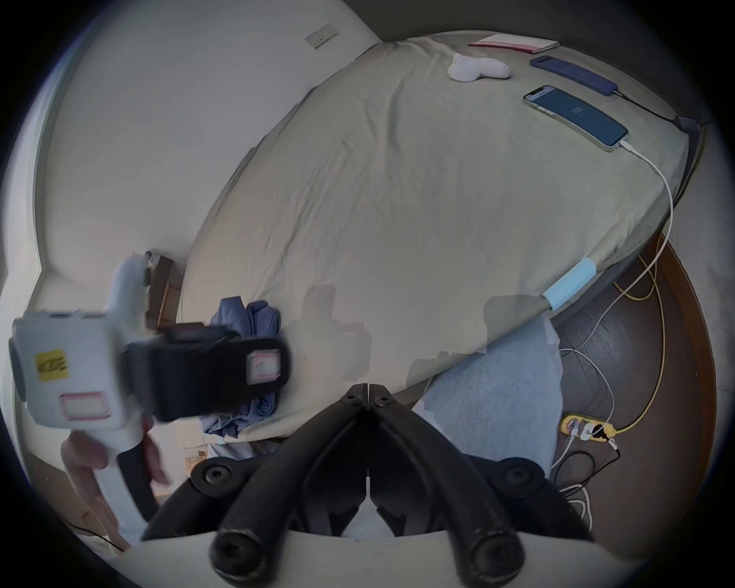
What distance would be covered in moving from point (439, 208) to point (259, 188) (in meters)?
0.62

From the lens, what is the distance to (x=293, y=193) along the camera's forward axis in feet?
1.34

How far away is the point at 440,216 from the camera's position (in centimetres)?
19.7

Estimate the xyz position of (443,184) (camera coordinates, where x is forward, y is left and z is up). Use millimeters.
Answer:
(205, -81, 117)

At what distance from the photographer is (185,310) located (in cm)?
82.1

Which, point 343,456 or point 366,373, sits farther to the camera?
point 366,373

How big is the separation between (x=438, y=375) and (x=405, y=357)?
3.2 centimetres

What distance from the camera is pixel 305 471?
0.05 metres

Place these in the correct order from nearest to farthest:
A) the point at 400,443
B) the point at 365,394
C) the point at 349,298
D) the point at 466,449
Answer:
the point at 400,443 → the point at 365,394 → the point at 466,449 → the point at 349,298

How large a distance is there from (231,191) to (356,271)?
111.6cm

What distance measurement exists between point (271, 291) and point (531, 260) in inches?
13.72

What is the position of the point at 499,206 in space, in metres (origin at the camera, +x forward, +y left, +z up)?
(0.163, -0.119, 0.079)

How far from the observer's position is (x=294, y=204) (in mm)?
386

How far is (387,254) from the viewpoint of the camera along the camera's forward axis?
0.22 metres

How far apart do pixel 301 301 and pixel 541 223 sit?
279 millimetres

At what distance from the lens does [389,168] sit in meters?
0.26

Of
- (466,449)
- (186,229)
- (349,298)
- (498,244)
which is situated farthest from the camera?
(186,229)

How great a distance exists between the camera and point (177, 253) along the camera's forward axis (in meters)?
1.39

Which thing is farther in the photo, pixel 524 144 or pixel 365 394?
pixel 524 144

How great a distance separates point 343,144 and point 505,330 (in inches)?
16.52

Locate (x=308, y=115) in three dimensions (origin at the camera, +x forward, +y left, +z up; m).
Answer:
(0.622, 0.223, 0.674)

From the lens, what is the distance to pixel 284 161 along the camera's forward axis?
1.770 ft
